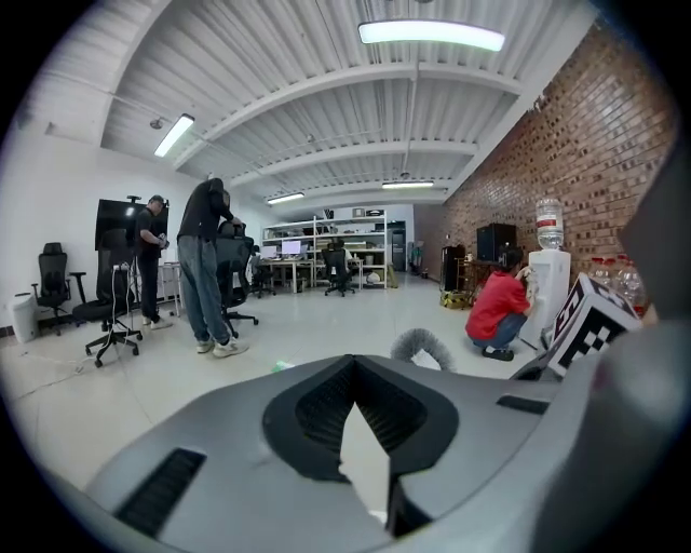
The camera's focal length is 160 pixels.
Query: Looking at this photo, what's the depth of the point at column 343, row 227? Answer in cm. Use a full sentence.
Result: The camera sees the point at column 343, row 227 at a depth of 516.2cm.
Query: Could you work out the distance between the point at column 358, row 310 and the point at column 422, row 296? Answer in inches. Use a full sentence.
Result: The distance separating the point at column 358, row 310 and the point at column 422, row 296 is roughly 66.0in.
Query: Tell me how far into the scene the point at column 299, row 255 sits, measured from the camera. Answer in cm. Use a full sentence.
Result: The distance from the camera to the point at column 299, row 255 is 447.1cm.
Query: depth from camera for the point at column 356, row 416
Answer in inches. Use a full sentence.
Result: From the viewpoint of this photo, the point at column 356, row 416 is 25.6in away.
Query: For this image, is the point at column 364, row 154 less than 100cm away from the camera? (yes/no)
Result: No
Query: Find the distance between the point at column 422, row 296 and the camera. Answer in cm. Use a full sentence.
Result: The distance between the lens and the point at column 422, row 296 is 336.1cm.
